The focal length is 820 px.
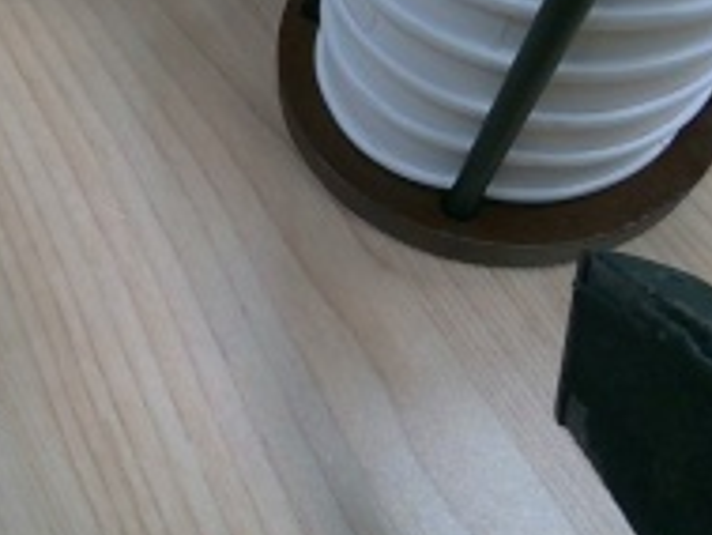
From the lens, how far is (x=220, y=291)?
187 mm

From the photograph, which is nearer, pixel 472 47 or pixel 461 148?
pixel 472 47

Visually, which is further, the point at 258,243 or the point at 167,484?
the point at 258,243

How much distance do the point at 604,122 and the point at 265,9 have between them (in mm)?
103

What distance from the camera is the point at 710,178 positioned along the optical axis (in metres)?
0.210

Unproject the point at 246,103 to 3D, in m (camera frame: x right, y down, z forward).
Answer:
(-0.028, -0.042, 0.209)

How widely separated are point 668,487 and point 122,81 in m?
0.168

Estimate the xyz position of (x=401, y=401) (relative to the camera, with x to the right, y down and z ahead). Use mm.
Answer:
(9, 29, 180)

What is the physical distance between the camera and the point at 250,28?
0.220m

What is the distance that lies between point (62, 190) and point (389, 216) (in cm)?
8.0

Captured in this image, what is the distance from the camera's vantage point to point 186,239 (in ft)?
0.628

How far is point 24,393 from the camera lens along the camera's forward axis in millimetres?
172

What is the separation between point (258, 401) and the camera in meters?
0.177

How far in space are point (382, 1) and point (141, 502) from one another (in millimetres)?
110

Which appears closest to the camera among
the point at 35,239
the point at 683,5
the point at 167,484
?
the point at 683,5

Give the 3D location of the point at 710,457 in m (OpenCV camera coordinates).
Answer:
(0.031, 0.017, 0.080)

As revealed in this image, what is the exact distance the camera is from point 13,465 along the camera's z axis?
6.52 inches

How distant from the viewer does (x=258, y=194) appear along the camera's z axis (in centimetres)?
19.8

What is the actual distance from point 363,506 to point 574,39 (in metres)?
0.097

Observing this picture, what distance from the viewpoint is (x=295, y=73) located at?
7.94 inches

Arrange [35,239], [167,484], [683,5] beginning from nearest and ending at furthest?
[683,5] → [167,484] → [35,239]

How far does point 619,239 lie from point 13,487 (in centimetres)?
14.3

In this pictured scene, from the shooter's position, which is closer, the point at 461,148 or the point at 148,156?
the point at 461,148
